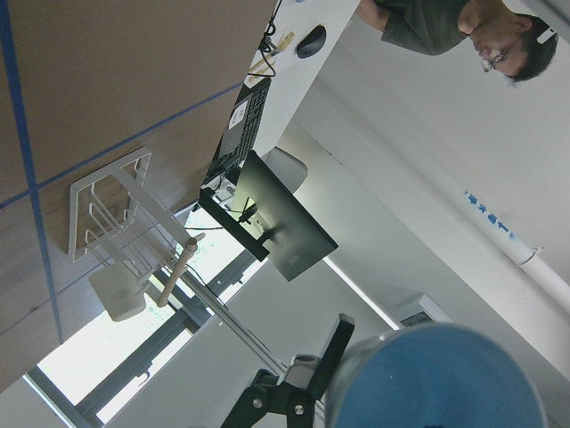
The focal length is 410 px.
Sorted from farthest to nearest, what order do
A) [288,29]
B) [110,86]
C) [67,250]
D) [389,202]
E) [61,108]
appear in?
[389,202]
[288,29]
[67,250]
[110,86]
[61,108]

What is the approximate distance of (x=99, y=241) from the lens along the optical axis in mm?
758

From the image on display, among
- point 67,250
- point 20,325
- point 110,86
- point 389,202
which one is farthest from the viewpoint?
point 389,202

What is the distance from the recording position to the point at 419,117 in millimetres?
2708

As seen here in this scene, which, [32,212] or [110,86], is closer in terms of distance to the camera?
[110,86]

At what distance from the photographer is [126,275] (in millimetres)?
660

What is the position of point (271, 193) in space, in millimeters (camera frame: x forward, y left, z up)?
(1050, 36, 57)

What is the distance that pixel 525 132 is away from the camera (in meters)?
2.36

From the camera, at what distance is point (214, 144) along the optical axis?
0.88m

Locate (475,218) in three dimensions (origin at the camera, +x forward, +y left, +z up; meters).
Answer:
(2.419, -1.108, -0.009)

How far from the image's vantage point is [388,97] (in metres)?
2.71

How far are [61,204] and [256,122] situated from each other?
2.587ft

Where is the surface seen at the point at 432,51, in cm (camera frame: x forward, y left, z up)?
(157.6, -56.0, 62.9)

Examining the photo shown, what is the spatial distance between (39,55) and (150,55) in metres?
0.14

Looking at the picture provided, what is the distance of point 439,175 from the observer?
2444 millimetres

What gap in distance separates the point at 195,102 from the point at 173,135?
0.07m

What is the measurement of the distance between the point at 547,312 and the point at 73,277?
8.295ft

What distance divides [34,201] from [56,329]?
59.6 cm

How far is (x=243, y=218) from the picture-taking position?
49.92 inches

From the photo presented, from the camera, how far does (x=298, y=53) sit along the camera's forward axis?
1.14 m

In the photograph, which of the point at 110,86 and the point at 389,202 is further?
the point at 389,202

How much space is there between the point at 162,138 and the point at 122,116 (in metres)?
0.13

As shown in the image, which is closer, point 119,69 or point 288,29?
point 119,69
